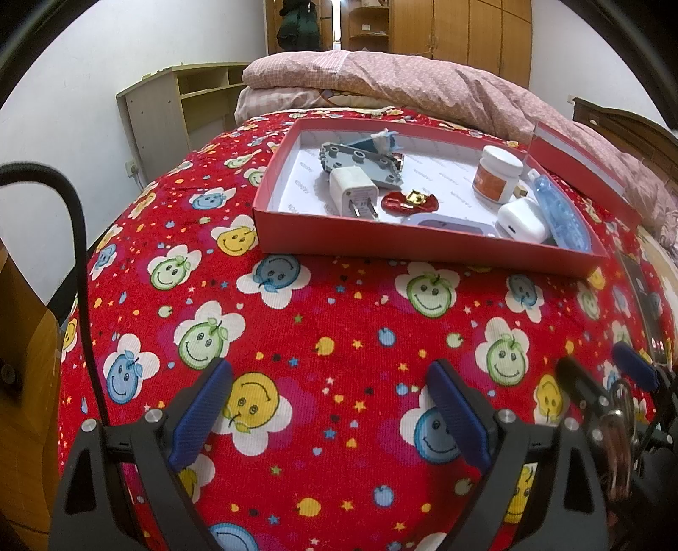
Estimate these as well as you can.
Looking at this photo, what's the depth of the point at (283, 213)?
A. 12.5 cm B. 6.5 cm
A
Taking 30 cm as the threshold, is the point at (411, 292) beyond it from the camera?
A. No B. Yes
A
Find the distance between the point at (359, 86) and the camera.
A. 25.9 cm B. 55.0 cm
B
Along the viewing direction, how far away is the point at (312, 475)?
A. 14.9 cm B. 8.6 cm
B
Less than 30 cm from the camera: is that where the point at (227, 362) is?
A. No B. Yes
B
